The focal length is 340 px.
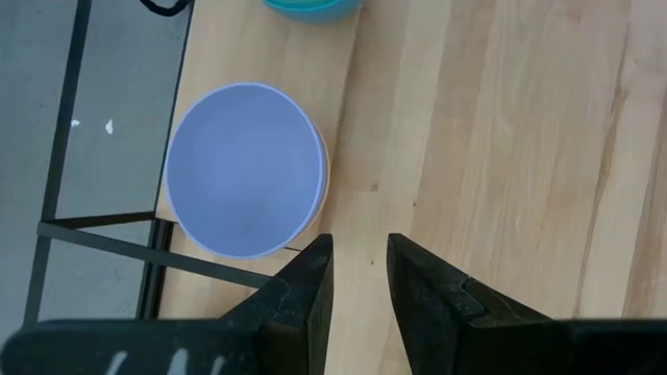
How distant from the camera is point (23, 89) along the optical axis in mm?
1472

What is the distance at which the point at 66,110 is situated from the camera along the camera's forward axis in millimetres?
1439

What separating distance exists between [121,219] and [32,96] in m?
1.634

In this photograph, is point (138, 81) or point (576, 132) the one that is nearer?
point (576, 132)

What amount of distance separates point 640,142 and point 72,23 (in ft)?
6.357

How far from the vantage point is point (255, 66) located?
0.380m

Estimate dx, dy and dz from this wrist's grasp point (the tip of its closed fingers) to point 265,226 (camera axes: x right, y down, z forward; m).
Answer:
(-0.073, 0.013, 0.190)

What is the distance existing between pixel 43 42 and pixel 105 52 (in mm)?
314

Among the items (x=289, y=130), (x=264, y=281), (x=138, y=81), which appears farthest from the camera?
(x=138, y=81)

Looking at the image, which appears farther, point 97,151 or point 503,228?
point 97,151

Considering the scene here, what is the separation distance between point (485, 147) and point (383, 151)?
0.379ft

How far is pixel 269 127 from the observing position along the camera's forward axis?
0.313 m

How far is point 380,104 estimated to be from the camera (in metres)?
0.402

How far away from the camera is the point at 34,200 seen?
145.8 cm

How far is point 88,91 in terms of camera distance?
56.06 inches

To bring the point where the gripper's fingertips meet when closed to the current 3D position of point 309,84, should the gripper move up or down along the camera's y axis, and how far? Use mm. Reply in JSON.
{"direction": "up", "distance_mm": 135}

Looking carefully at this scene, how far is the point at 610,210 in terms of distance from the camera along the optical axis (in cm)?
36.2

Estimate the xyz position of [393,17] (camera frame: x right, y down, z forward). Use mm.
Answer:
(68, -207, 401)

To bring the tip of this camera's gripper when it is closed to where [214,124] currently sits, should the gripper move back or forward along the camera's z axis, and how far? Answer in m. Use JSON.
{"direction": "forward", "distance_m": 0.199}

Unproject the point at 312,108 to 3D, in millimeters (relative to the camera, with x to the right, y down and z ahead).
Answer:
(-26, -89, 369)

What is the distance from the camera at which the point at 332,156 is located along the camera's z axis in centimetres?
37.2

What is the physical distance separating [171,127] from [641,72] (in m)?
0.527

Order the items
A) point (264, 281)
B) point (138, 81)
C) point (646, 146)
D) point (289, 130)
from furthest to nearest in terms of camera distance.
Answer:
point (138, 81), point (646, 146), point (289, 130), point (264, 281)

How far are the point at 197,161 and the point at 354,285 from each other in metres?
0.225

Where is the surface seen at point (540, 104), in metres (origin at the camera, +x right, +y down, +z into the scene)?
(0.229, -0.096, 0.375)

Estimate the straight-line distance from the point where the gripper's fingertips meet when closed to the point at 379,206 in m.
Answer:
0.294

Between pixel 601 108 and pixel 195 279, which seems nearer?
pixel 601 108
